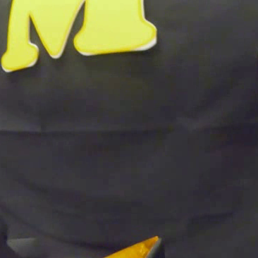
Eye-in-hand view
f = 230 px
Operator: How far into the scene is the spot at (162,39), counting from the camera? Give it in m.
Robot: around 0.328 meters
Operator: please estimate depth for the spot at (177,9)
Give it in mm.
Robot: around 298 millimeters
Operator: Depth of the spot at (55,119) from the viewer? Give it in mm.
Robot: around 458 millimeters
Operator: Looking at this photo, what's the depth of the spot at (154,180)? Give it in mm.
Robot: around 469 millimeters
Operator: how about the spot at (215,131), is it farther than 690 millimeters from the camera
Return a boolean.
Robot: false
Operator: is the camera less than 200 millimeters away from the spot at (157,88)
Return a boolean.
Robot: false
